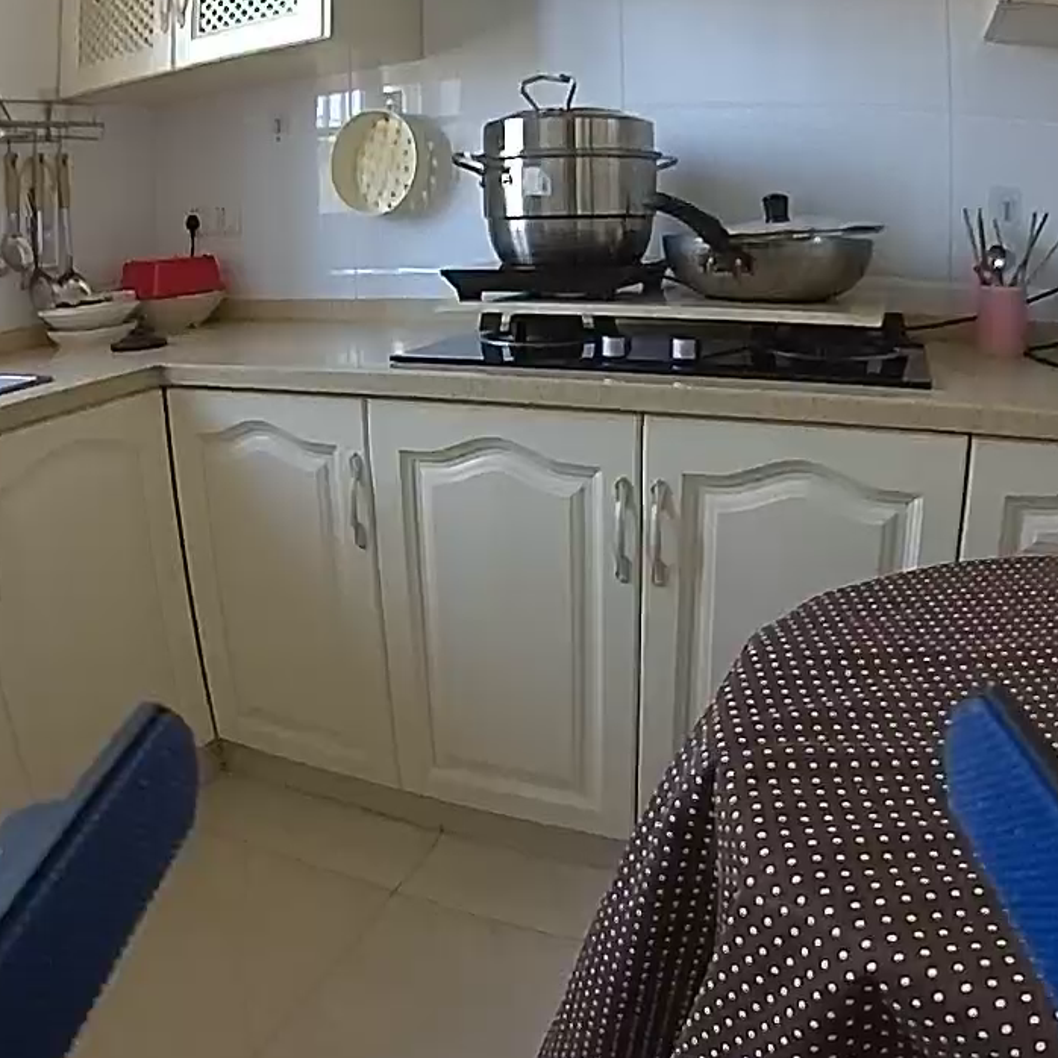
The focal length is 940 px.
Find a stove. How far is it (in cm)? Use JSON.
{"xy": [538, 331], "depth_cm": 141.5}
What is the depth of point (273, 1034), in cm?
100.5
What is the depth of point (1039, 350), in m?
1.388
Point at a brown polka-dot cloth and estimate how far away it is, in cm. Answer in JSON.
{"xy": [799, 1022], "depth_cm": 36.1}
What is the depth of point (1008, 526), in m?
1.021
